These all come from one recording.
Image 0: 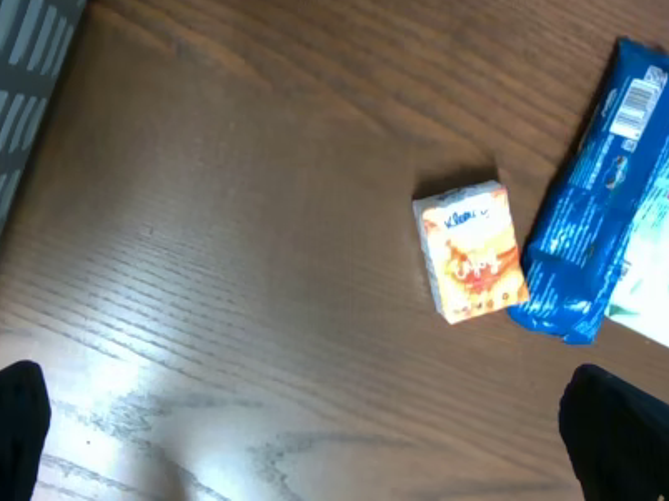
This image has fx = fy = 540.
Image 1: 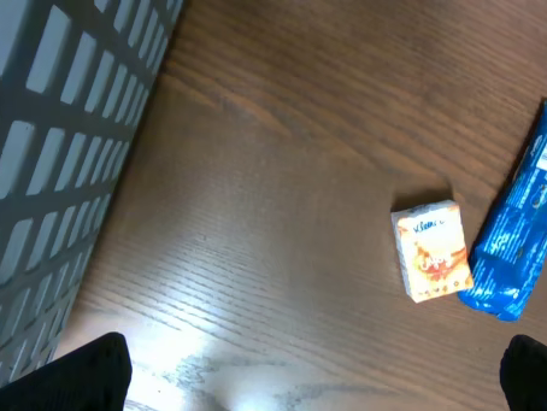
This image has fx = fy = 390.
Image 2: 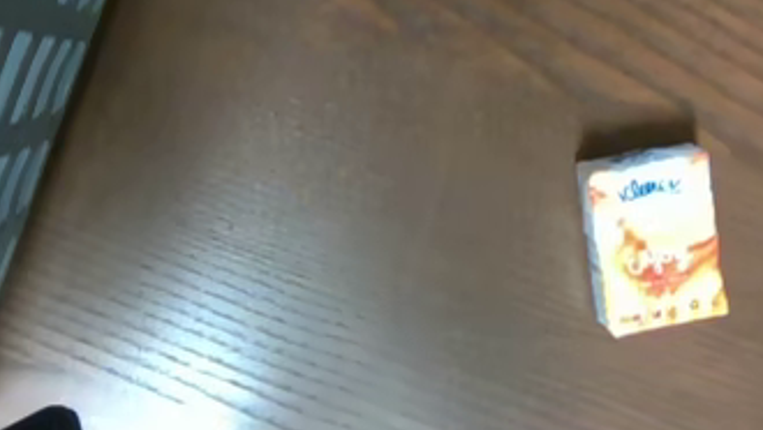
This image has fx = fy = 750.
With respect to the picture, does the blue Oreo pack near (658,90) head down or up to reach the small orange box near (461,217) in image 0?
down

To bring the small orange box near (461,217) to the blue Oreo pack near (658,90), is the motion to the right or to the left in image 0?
right

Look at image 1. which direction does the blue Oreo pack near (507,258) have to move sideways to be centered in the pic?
left

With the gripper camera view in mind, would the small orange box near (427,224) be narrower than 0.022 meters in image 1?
no

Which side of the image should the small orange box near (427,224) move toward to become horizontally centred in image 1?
left

